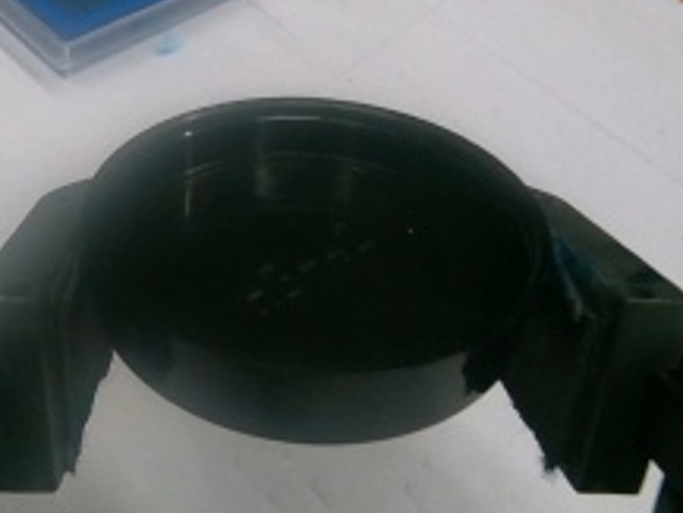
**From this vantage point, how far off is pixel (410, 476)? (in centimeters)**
17.4 cm

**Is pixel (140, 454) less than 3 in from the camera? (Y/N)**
N

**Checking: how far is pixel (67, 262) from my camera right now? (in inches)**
3.1 in

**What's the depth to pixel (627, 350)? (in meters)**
0.079 m

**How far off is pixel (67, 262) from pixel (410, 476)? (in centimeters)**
12.0 cm

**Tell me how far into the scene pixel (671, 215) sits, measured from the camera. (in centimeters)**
27.1 cm

